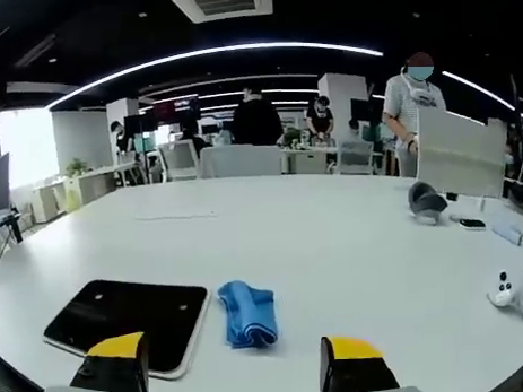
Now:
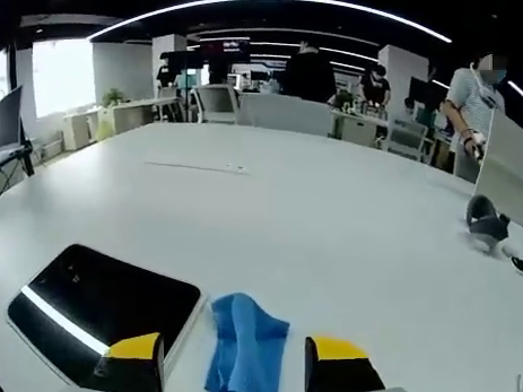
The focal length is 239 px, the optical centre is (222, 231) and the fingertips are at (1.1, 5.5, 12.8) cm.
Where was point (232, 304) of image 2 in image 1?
[232, 288]
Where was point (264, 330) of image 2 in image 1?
[257, 298]
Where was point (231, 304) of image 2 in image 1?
[231, 288]
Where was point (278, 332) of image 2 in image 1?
[267, 298]
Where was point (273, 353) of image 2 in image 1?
[268, 310]
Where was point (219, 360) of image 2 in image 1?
[232, 322]
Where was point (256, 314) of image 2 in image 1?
[250, 291]
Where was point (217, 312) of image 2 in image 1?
[223, 294]
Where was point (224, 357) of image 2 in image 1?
[234, 319]
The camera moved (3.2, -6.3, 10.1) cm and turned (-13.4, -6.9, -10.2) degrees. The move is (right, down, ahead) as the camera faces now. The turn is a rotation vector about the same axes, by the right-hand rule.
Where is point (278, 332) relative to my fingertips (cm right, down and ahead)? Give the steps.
Same point in image 1: (267, 298)
Lens distortion: too large to triangulate
Depth ≈ 19.2 cm
Right of the camera ≈ 4.9 cm
Down from the camera ≈ 8.9 cm
From the fingertips = (right, down, depth) − fingertips = (4.9, 8.9, 19.2) − (1.1, 5.5, 12.8) = (3.8, 3.4, 6.4) cm
Between the fingers? no
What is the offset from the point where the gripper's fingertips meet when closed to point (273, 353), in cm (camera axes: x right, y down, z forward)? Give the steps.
Same point in image 1: (268, 310)
Lens distortion: too large to triangulate
Depth ≈ 17.0 cm
Right of the camera ≈ 4.1 cm
Down from the camera ≈ 9.8 cm
From the fingertips = (right, down, depth) − fingertips = (4.1, 9.8, 17.0) − (1.1, 5.5, 12.8) = (3.0, 4.3, 4.2) cm
Between the fingers? no
